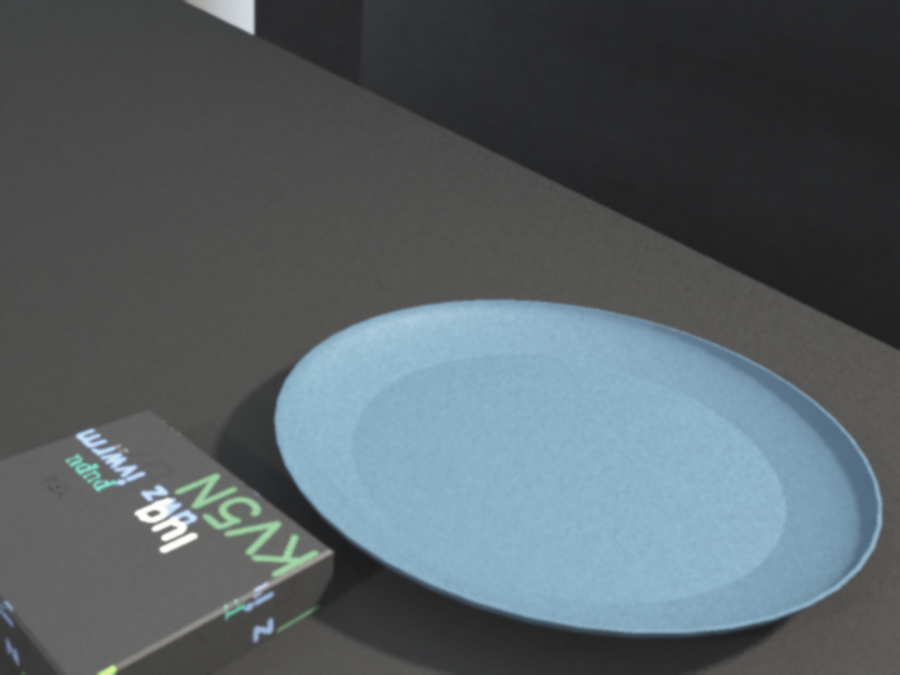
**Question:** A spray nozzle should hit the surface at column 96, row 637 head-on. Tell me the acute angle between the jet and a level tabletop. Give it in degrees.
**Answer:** 90 degrees.

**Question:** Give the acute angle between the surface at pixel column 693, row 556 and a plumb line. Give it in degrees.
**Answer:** 90 degrees.

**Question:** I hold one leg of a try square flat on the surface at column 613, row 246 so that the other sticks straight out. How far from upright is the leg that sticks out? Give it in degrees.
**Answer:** 0 degrees.

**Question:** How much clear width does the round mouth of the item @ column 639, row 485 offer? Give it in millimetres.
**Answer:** 176mm.

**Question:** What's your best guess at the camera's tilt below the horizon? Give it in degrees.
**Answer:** 26 degrees.

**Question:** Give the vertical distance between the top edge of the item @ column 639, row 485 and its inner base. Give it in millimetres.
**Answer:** 12mm.

